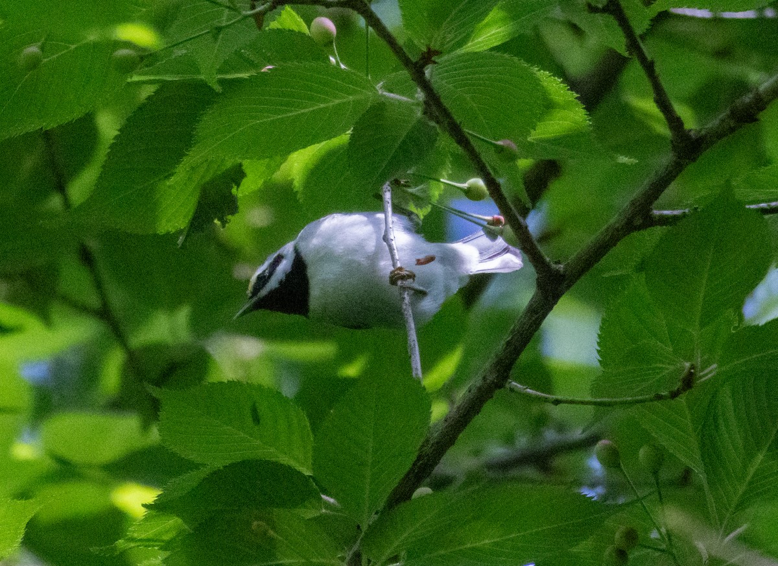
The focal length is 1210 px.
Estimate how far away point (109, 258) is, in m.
0.591
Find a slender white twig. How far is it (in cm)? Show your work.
Location: (401, 283)
Opposite edges: (384, 184), (420, 380)
Apparent size = √((420 − 384)² + (380 − 184)²) = 199 px
Actual size ≈ 8.2 cm
Distance from the camera = focal length × actual size ÷ apparent size = 1210 × 8.2 ÷ 199 = 49.9 cm
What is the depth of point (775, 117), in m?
0.572
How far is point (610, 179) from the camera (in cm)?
64.1
